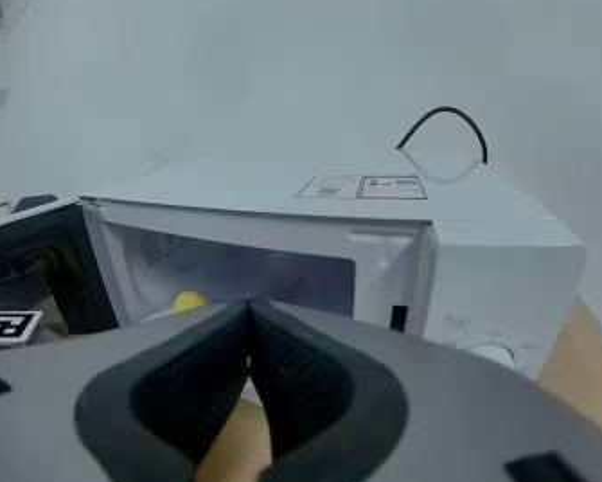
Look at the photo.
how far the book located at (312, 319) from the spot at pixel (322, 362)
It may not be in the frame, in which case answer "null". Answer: null
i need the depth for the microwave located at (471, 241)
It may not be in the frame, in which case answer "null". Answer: 11.9 centimeters.
